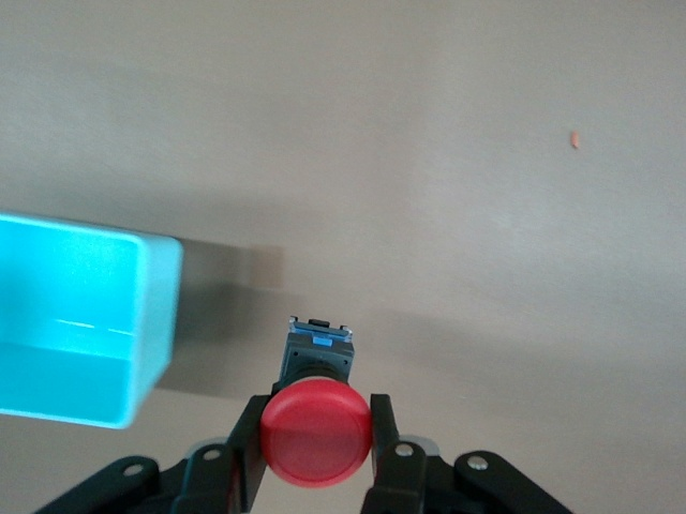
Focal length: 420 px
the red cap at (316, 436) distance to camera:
13 centimeters
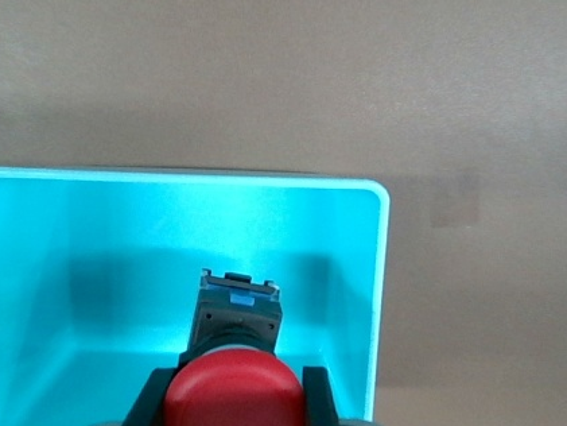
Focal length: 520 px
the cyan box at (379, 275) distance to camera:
19 centimeters
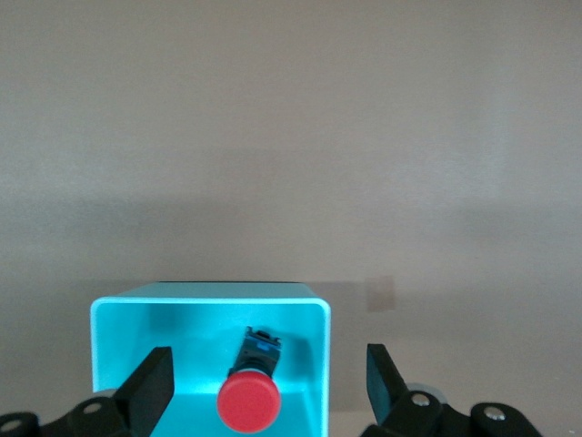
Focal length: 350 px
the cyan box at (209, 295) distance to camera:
22 centimeters
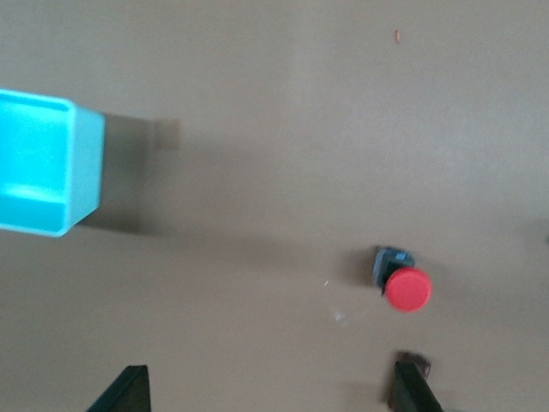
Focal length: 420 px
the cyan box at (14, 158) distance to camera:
40 centimeters
